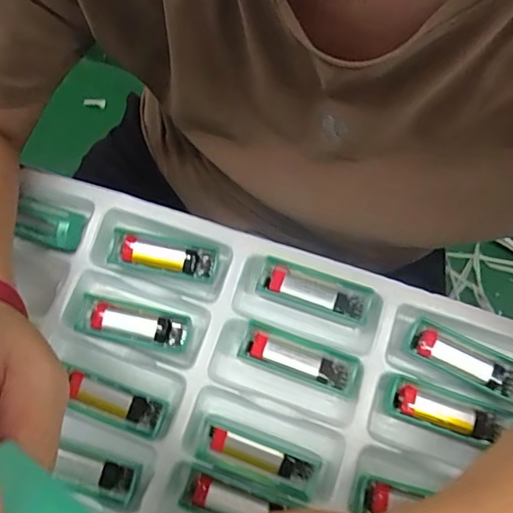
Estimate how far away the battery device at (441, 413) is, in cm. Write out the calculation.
Edges: (394, 395), (500, 433)
Actual span ≈ 7.5 cm
Span in the image = √((500 − 394)² + (433 − 395)²) = 113 px
Focal length ≈ 500 px
Depth = focal length × actual span ÷ span in the image = 500 × 7.5 ÷ 113 = 33.2 cm
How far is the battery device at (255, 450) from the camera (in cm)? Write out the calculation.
Edges: (208, 436), (311, 476)
Actual span ≈ 7.3 cm
Span in the image = √((311 − 208)² + (476 − 436)²) = 110 px
Depth = focal length × actual span ÷ span in the image = 500 × 7.3 ÷ 110 = 33.2 cm
